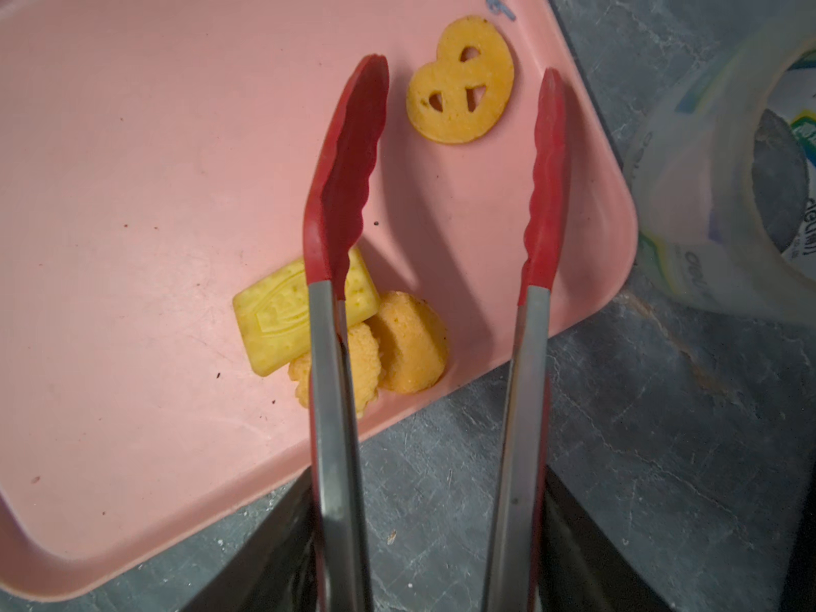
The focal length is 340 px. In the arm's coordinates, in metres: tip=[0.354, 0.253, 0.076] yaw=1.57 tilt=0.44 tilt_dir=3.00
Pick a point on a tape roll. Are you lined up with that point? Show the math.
Tape roll: pixel (794, 159)
Going straight down, the gripper lands at: (423, 409)
Error right in the image ≈ 0.169 m
Error up in the image ≈ 0.107 m
Image right, in the arm's axes = (cos(yaw), sin(yaw)) = (cos(1.57), sin(1.57)) = (0.001, 1.000)
Image up, in the arm's axes = (-sin(yaw), cos(yaw)) = (-1.000, 0.001)
Move = error right × image right + error up × image up = 0.169 × (0.001, 1.000) + 0.107 × (-1.000, 0.001) = (-0.107, 0.169) m
Target = tip + move = (0.354, 0.253) + (-0.107, 0.169) = (0.247, 0.422) m
Length of the move = √((-0.107)² + 0.169²) = 0.200 m
Lined up (within 0.02 m)? 0.200 ≥ 0.02, so no
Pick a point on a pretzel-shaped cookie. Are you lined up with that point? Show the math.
Pretzel-shaped cookie: pixel (458, 79)
Going straight down, the gripper lands at: (423, 409)
Error right in the image ≈ 0.014 m
Error up in the image ≈ 0.131 m
Image right, in the arm's axes = (cos(yaw), sin(yaw)) = (cos(1.57), sin(1.57)) = (0.001, 1.000)
Image up, in the arm's axes = (-sin(yaw), cos(yaw)) = (-1.000, 0.001)
Move = error right × image right + error up × image up = 0.014 × (0.001, 1.000) + 0.131 × (-1.000, 0.001) = (-0.131, 0.014) m
Target = tip + move = (0.354, 0.253) + (-0.131, 0.014) = (0.223, 0.267) m
Length of the move = √((-0.131)² + 0.014²) = 0.132 m
Lined up (within 0.02 m)? 0.132 ≥ 0.02, so no
